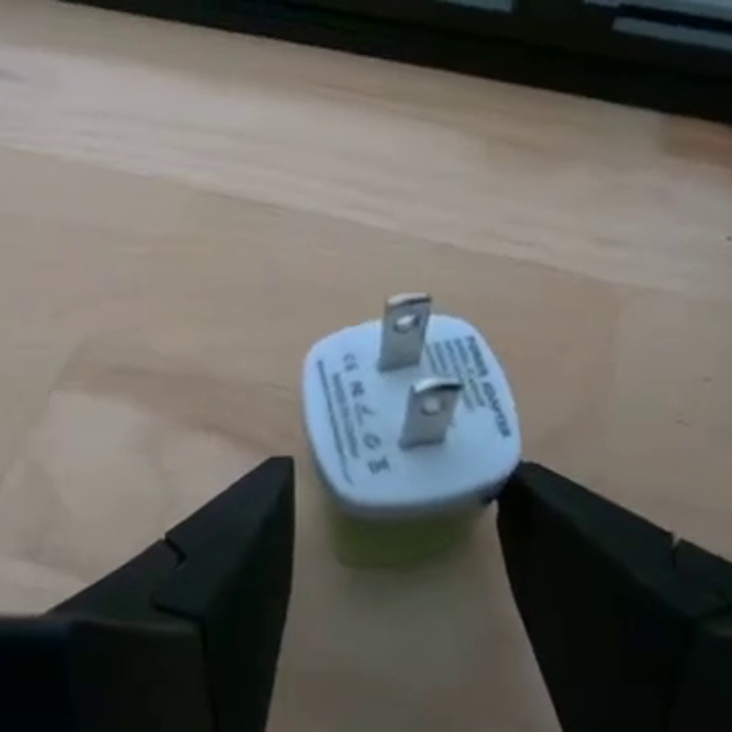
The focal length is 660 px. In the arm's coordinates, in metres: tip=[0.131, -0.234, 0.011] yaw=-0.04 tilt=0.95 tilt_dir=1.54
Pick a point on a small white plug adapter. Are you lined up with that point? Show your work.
Small white plug adapter: pixel (405, 432)
Spot straight below the gripper: (395, 479)
Gap right in the image ≈ -0.001 m
Gap up in the image ≈ -0.005 m (measured in the arm's xy plane; from this camera angle, the point appears above the landing spot)
Image right, in the arm's axes = (cos(yaw), sin(yaw)) = (cos(-0.04), sin(-0.04)) = (0.999, -0.040)
Image up, in the arm's axes = (-sin(yaw), cos(yaw)) = (0.040, 0.999)
Move = gap right * image right + gap up * image up = -0.001 * (0.999, -0.040) + (-0.005) * (0.040, 0.999) = (-0.001, -0.005) m
Target = tip + move = (0.131, -0.234) + (-0.001, -0.005) = (0.130, -0.239) m
Distance to move = sqrt((-0.001)^2 + (-0.005)^2) = 0.005 m
Lined up (within 0.02 m)? 0.005 < 0.02, so yes
